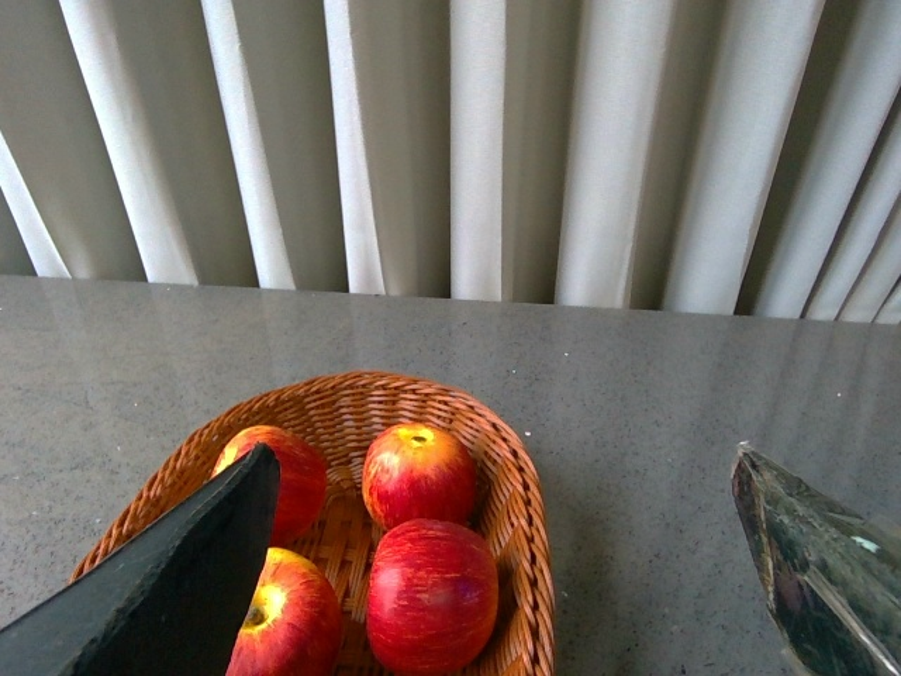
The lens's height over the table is 32 cm.
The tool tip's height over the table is 24 cm.
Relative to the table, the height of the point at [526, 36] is 29 cm.
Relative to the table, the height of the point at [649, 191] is 14 cm.
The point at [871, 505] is 0 cm above the table.
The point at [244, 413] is 7 cm above the table.
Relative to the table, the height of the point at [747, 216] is 13 cm.
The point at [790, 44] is 29 cm above the table.
